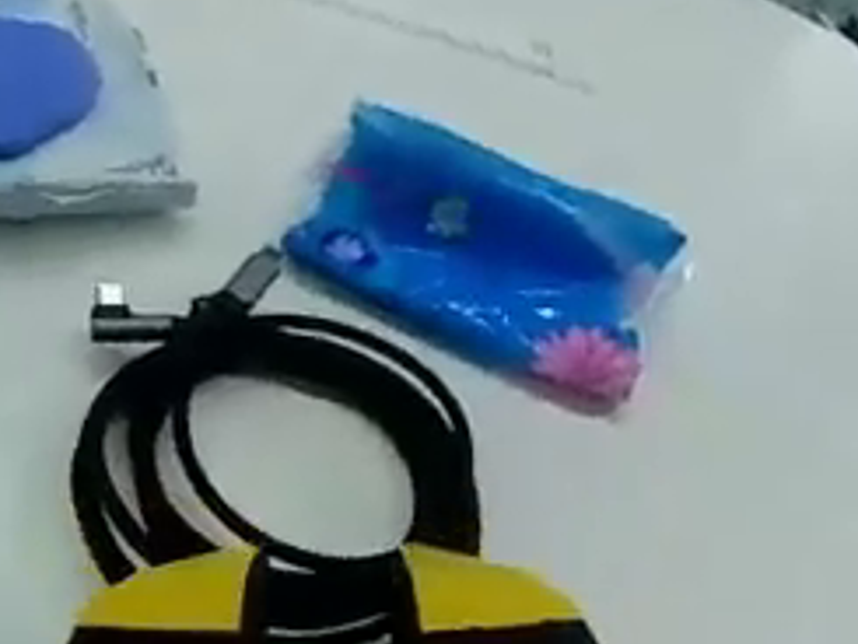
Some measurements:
In this photo, with respect to the blue pouch at (513, 267), does the blue floral tissue pack at (8, 92) appear left or right?
=> Left
The blue pouch at (513, 267) stays where it is. Does the blue floral tissue pack at (8, 92) need to move up or down in the image to get there?
=> Down
